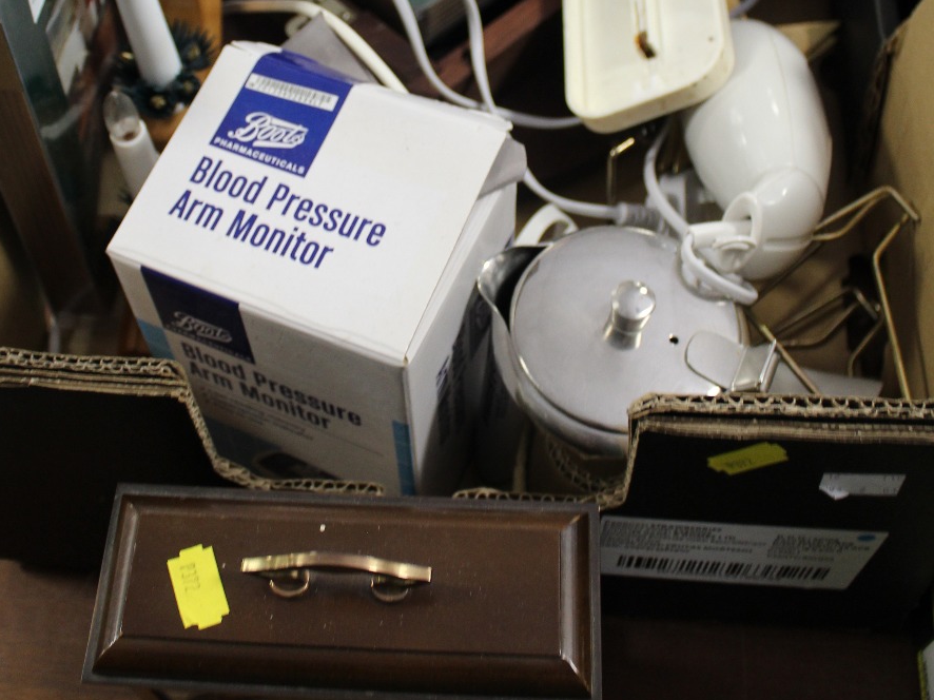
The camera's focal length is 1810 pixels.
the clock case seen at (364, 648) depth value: 26.5 inches
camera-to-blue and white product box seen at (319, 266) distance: 29.1 inches
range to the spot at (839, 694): 31.8 inches
